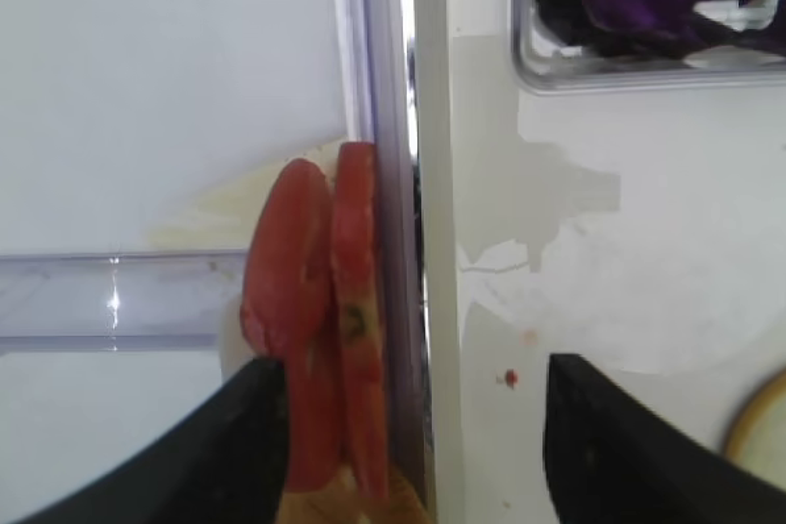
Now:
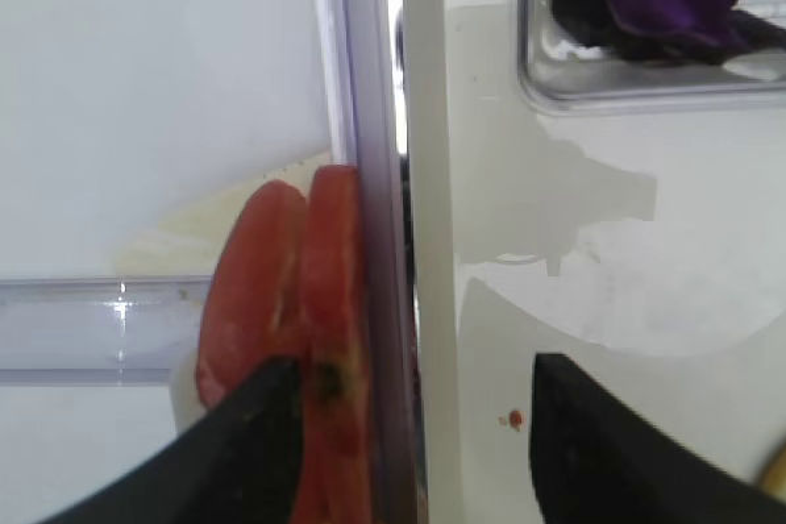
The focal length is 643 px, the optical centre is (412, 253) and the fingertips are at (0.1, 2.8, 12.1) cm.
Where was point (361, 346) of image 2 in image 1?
[378, 300]
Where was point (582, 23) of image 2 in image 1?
[565, 23]
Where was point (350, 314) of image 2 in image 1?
[372, 264]
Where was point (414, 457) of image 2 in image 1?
[421, 406]
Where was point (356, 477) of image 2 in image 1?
[376, 406]
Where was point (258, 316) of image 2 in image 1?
[291, 269]
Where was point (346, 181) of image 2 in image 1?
[368, 153]
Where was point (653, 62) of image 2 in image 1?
[625, 57]
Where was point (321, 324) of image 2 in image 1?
[348, 271]
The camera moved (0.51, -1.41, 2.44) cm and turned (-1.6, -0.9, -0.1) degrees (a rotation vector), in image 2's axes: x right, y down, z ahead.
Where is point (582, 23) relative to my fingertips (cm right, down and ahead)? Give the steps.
In image 1: (565, 23)
Lens distortion: small
With the camera's turn undone = (565, 23) rotated by (1.6, 0.9, 0.1) degrees = (578, 2)
Parallax in y = 2 - 23 = -21 px
Pixels from centre = 2 - 253 = -251 px
Depth = (focal length × move down - pixels from centre × move ahead) / parallax = (643 × (-1.41) - (-251) × 2.44) / (-21) = (-906.63 - (-612.44)) / (-21) = -294.19 / (-21) = 14.0 cm
Right of the camera = (x - centre x) × depth / focal length = (582 - 412) × 14.0 / 643 = 3.7 cm
Down from the camera = (y - centre y) × depth / focal length = (23 - 253) × 14.0 / 643 = -5.0 cm
Offset = (right, down, depth) - fingertips = (3.7, -5.0, 14.0) - (0.1, 2.8, 12.1) = (3.6, -7.8, 1.9) cm
Would closing now pinch that exact spot? no
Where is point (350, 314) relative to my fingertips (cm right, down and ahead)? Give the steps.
In image 1: (372, 264)
Lens distortion: small
With the camera's turn undone = (372, 264) rotated by (1.6, 0.9, 0.1) degrees = (382, 246)
Parallax in y = 246 - 314 = -68 px
Pixels from centre = 246 - 253 = -7 px
Depth = (focal length × move down - pixels from centre × move ahead) / parallax = (643 × (-1.41) - (-7) × 2.44) / (-68) = (-906.63 - (-17.08)) / (-68) = -889.55 / (-68) = 13.1 cm
Right of the camera = (x - centre x) × depth / focal length = (350 - 412) × 13.1 / 643 = -1.3 cm
Down from the camera = (y - centre y) × depth / focal length = (314 - 253) × 13.1 / 643 = 1.2 cm
Offset = (right, down, depth) - fingertips = (-1.3, 1.2, 13.1) - (0.1, 2.8, 12.1) = (-1.4, -1.6, 1.0) cm
Would closing now pinch that exact spot? no
